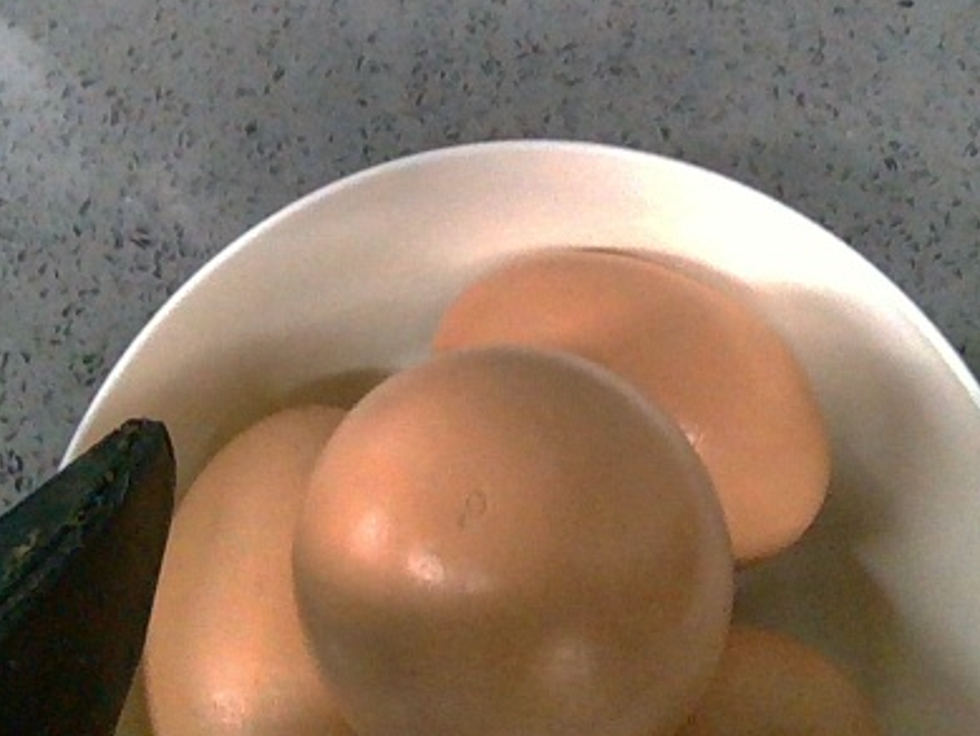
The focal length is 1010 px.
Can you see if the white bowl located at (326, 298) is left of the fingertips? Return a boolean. true
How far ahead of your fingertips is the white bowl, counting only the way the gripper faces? 4.1 cm
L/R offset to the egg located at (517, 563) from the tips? left 0.5 cm
